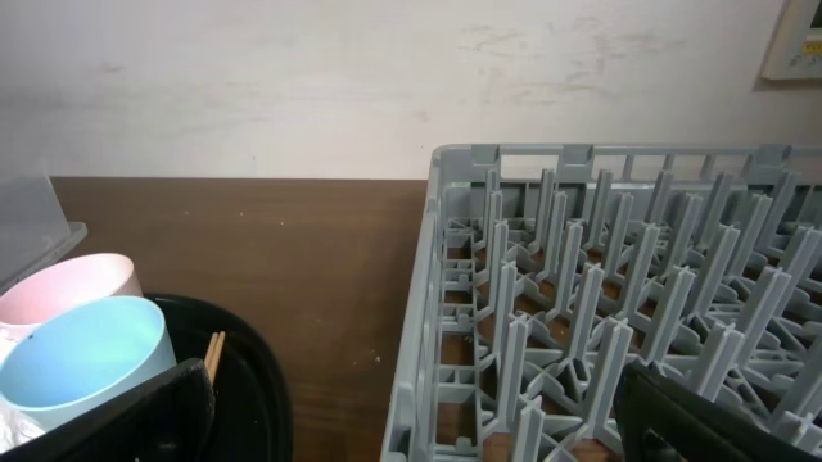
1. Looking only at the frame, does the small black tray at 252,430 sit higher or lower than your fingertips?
lower
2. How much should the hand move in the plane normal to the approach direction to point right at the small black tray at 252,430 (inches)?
4 in to the left, 6 in down
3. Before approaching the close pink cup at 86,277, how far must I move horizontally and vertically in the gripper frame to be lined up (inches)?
9 in to the left, 3 in down
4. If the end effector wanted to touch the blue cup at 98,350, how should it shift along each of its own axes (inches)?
8 in to the left, 4 in down, 5 in forward
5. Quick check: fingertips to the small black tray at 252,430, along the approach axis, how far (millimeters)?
119 mm
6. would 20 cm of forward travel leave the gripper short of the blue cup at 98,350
no
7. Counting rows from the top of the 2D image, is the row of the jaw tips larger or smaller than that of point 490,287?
larger
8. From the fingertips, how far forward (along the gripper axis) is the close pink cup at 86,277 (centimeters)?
19 cm
